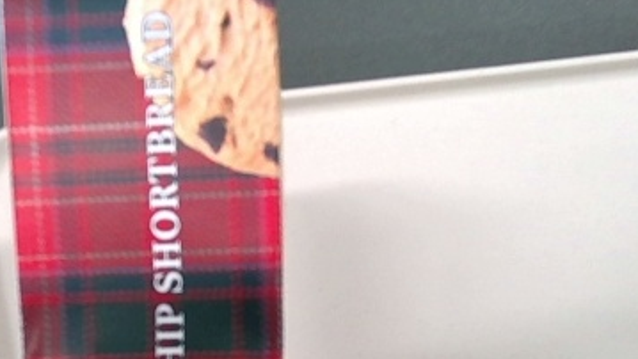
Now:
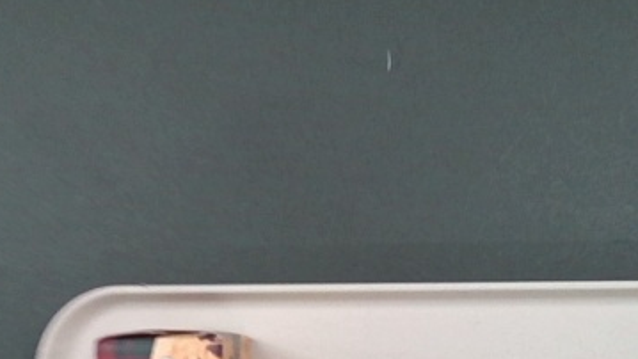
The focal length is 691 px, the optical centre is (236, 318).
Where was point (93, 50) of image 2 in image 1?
out of view
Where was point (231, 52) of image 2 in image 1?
out of view
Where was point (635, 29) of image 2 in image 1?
out of view
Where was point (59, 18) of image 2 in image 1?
out of view
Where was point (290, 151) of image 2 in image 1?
out of view
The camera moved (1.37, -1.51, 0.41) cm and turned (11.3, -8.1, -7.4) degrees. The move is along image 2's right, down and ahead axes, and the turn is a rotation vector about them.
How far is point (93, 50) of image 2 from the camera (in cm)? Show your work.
Match in image 1: out of view, so can't triangulate
Estimated depth: about 28.8 cm
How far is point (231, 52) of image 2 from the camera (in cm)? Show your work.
Match in image 1: out of view, so can't triangulate
Estimated depth: about 28.6 cm
